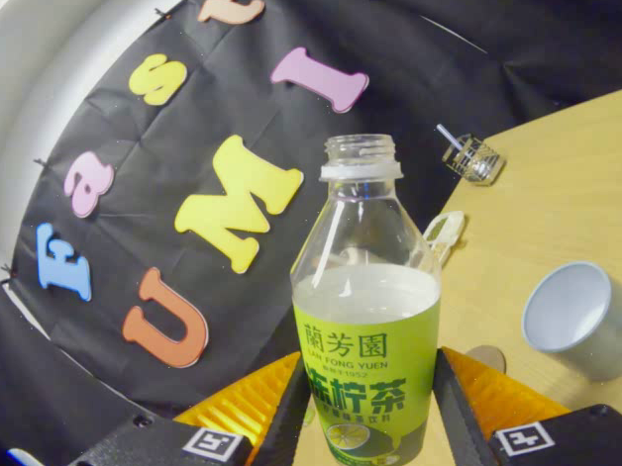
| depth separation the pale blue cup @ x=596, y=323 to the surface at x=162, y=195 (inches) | 31 |
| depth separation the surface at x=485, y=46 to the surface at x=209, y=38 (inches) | 5 |
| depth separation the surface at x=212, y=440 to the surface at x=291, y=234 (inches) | 31 |
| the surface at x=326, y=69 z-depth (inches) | 32 |
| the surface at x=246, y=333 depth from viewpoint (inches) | 35 |
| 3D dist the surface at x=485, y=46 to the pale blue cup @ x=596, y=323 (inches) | 41 |
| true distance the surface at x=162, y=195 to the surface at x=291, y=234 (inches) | 17 |
